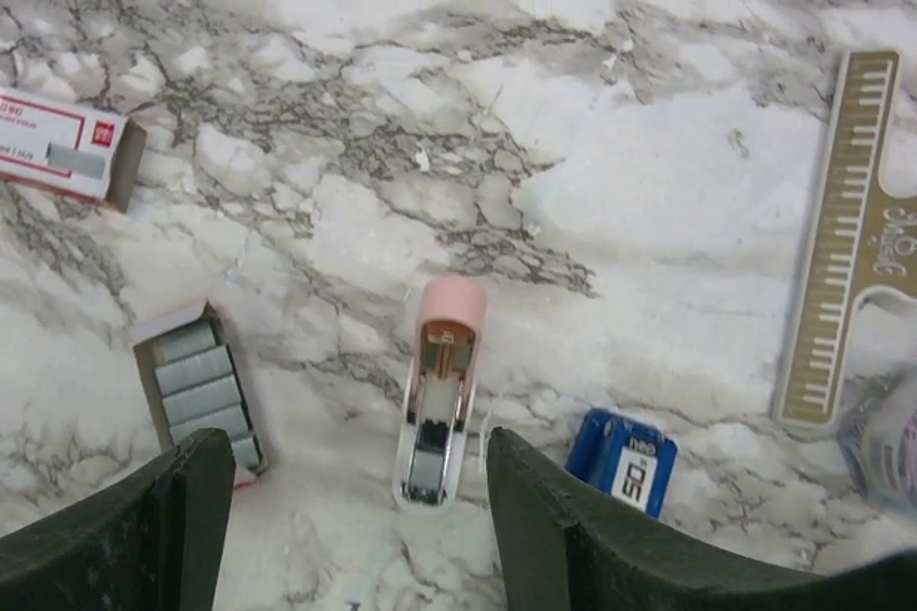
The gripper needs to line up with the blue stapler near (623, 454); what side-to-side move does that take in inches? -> Right by 3.7 inches
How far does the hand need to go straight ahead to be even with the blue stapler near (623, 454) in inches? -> 1.7 inches
